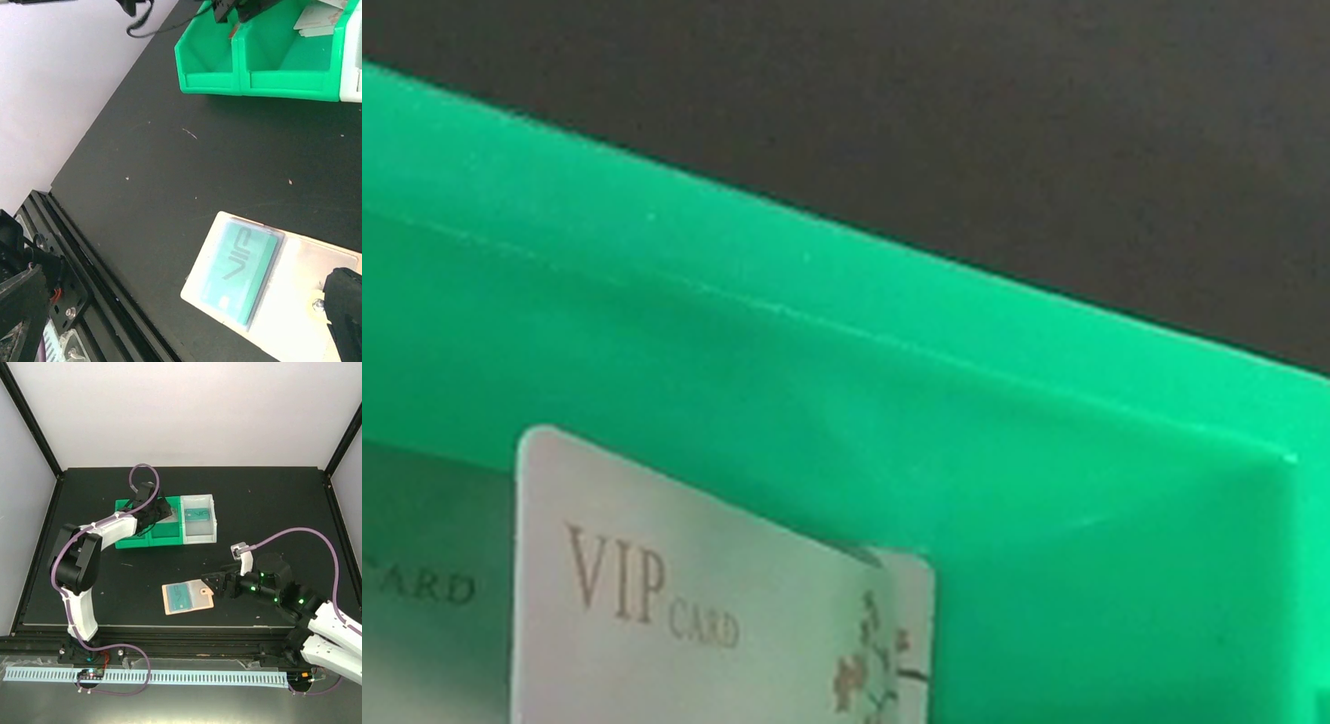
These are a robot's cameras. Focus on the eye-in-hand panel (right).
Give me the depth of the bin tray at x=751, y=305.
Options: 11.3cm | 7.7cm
11.3cm

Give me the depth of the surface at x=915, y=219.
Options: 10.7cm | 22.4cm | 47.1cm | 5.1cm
22.4cm

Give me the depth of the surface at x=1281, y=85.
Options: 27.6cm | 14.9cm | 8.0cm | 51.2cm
27.6cm

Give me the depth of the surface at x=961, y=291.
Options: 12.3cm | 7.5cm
12.3cm

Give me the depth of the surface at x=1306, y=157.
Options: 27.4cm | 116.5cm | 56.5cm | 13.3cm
27.4cm

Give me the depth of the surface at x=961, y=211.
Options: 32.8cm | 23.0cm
23.0cm

